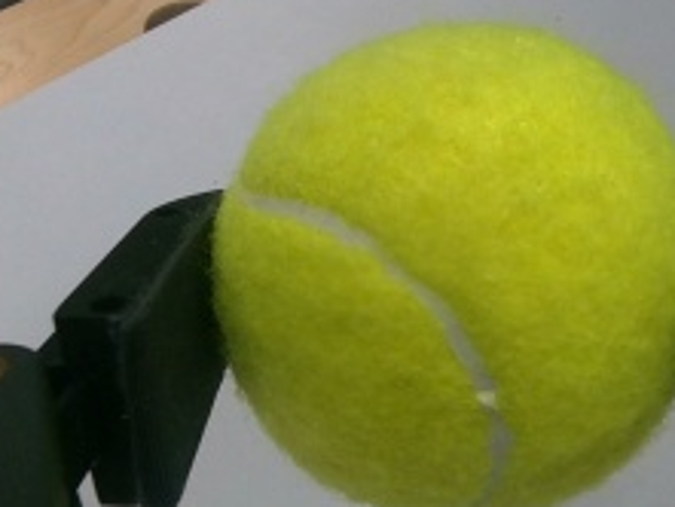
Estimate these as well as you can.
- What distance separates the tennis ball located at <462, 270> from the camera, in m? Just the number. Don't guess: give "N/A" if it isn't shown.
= 0.074
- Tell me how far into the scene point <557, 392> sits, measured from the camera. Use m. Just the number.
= 0.075
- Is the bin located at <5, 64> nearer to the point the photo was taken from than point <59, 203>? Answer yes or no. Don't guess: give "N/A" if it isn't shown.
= N/A
